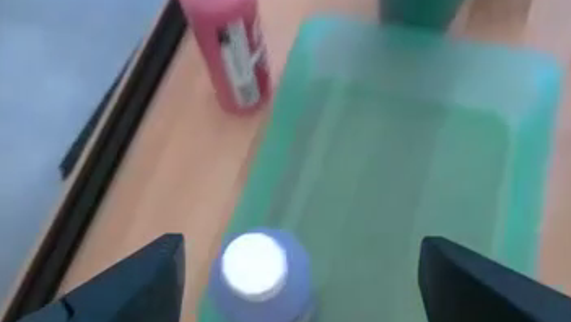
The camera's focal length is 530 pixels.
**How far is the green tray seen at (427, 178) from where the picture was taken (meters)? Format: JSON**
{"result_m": 0.416}

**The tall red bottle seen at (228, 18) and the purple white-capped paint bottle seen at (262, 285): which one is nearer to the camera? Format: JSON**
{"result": "purple white-capped paint bottle"}

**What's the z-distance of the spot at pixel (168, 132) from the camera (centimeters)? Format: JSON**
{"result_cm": 44.6}

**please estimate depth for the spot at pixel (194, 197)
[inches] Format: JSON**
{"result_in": 16.6}

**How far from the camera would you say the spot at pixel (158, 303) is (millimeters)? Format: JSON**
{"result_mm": 85}

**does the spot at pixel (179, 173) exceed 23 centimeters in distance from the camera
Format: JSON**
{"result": true}

